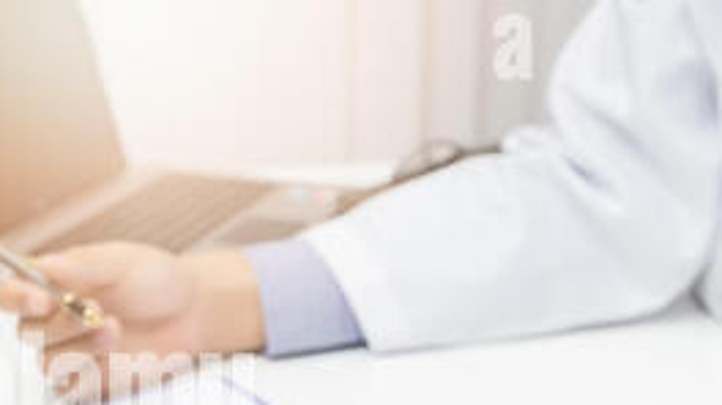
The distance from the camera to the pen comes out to 1.12 m.
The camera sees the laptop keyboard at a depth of 1.38 m.
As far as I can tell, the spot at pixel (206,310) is 1.17 m from the camera.
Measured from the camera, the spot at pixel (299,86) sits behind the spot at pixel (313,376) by 0.55 m.
